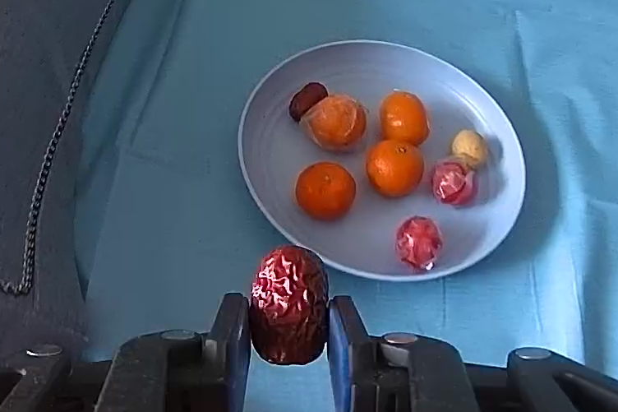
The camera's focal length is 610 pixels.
The span of the red date along its longest direction is 3 cm.
The red date has a depth from the camera of 14 cm.
The real-world width of the red date is close to 2 cm.
